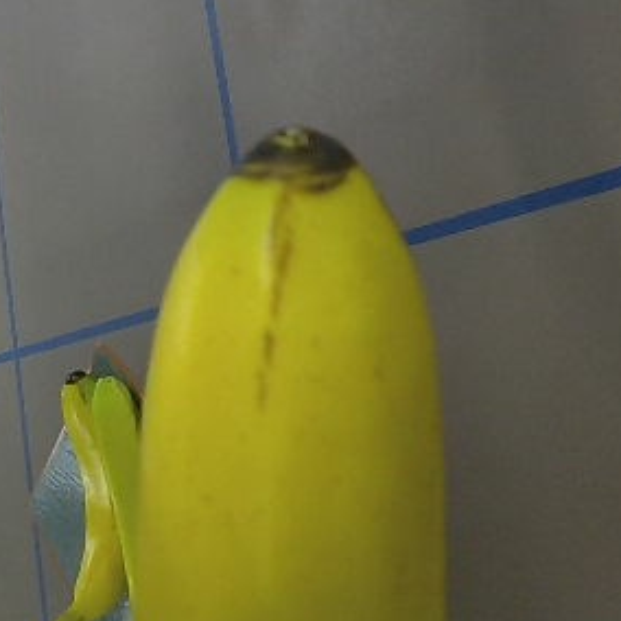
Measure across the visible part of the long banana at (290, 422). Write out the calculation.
Actual span: about 3.8 cm
Edges: (145, 422), (440, 422)
Span in the image = 440 - 145 = 295 px
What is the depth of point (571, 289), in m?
0.528
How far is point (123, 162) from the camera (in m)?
0.886
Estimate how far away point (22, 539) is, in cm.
104.0
